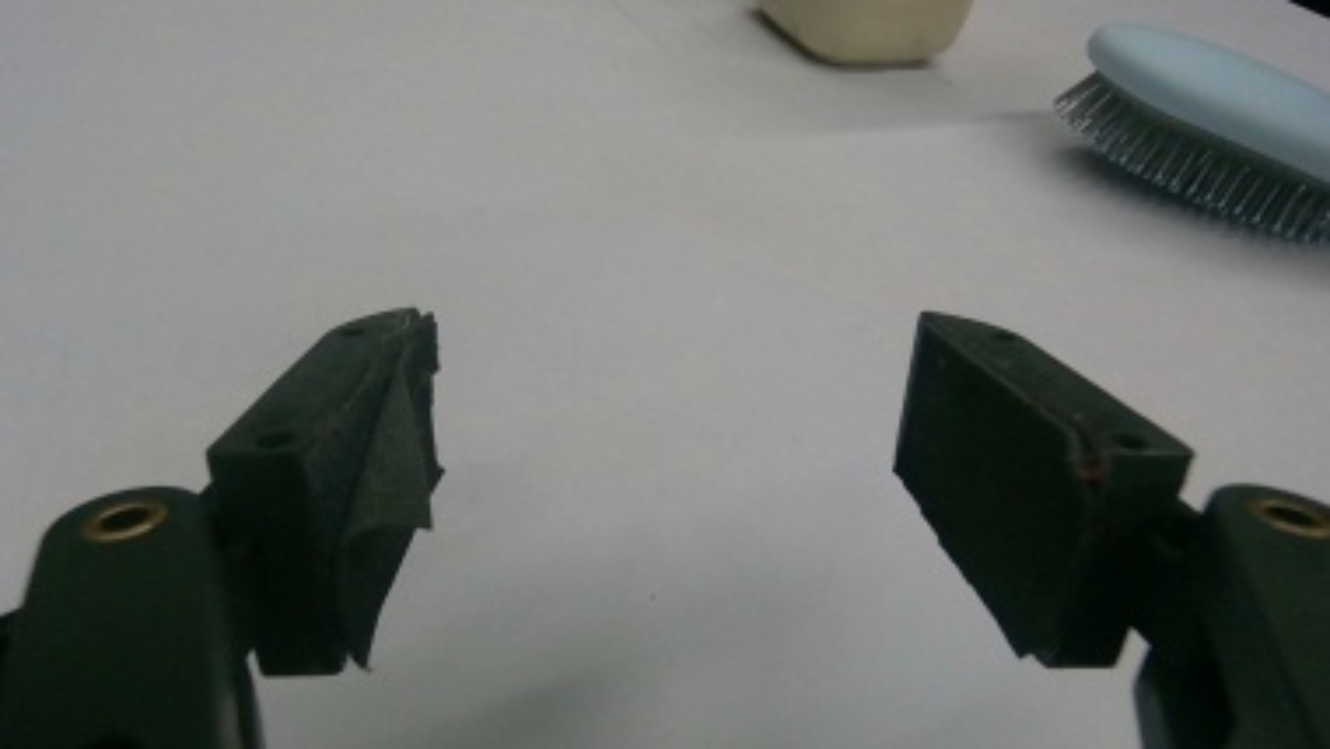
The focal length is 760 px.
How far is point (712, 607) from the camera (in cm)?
14.2
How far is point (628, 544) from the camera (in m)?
0.149
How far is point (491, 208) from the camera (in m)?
0.221
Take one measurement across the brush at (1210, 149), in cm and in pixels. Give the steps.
True size ≈ 6.2 cm
Edge pixels: (1185, 201), (1255, 60)
Size in pixels = √((1255 - 1185)² + (201 - 60)²) = 157 px
